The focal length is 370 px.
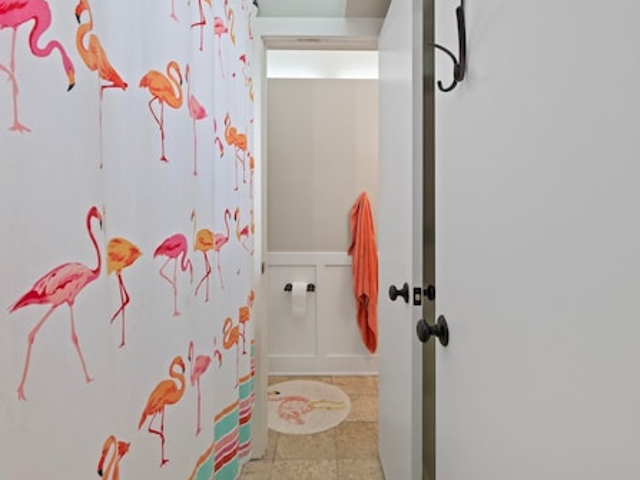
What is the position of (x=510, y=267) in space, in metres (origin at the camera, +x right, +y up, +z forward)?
(0.29, -0.04, 0.57)

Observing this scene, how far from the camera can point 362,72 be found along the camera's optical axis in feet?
9.17

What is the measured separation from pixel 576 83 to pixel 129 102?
0.72m

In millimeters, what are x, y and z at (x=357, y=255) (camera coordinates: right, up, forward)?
(263, -102, 2609)

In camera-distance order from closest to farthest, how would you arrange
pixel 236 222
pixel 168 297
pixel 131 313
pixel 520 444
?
pixel 520 444 < pixel 131 313 < pixel 168 297 < pixel 236 222

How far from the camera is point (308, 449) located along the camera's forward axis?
74.2 inches

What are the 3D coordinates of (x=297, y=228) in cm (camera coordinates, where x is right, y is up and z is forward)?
(-16, 9, 268)

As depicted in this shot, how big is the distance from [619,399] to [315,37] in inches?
71.8

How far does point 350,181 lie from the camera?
2.66m

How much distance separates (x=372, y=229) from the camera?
8.60ft

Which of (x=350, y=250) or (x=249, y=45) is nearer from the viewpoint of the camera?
(x=249, y=45)

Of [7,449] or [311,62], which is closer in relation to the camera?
[7,449]

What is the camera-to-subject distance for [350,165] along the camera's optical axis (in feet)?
8.68

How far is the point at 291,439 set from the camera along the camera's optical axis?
196cm

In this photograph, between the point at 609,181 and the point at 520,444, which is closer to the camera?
the point at 609,181

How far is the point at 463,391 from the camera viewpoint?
29.2 inches

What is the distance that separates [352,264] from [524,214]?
2.15 meters

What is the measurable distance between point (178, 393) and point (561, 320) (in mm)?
811

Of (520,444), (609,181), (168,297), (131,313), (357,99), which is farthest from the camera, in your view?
(357,99)

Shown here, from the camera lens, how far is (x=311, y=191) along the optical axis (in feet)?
8.74

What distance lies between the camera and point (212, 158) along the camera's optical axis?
3.51 ft

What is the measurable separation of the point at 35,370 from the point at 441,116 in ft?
2.90

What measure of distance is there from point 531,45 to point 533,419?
50 cm
